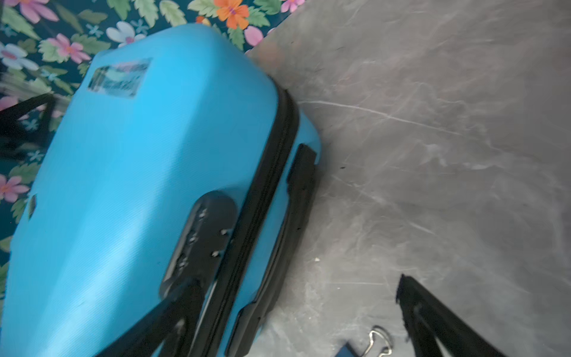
1. With a depth crop keeping only points farther than some threshold, which of the black lock seen at (198, 241) or the handle seen at (298, 191) could be kept while the other is removed?
the handle
2. If the frame stays fixed, which way must the picture move to put the sticker seen at (119, 77) in the centre, right or left?
right
3. Suppose the handle seen at (298, 191) got nudged directly toward the black lock seen at (198, 241). Would it move to the left or right in the image?
left
4. If the picture were gradually cropped from its left side, which of the sticker seen at (119, 77) or the handle seen at (298, 191) would survive longer?
the handle
